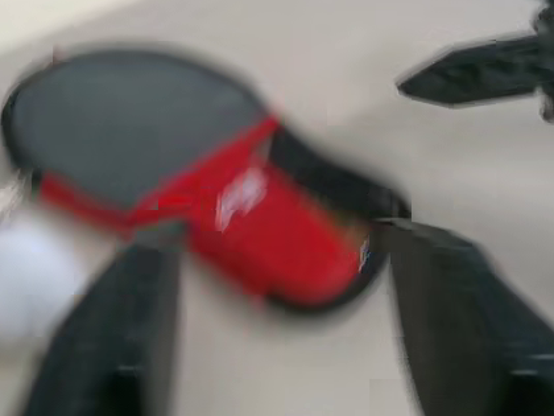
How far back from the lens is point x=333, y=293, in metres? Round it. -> Close to 0.26 metres.
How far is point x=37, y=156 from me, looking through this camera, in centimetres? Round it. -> About 30 centimetres.
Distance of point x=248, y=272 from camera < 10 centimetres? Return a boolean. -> False
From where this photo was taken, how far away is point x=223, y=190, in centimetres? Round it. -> Around 30 centimetres.
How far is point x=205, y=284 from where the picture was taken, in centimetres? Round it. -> The depth is 28 centimetres.
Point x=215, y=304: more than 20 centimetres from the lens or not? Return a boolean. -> True
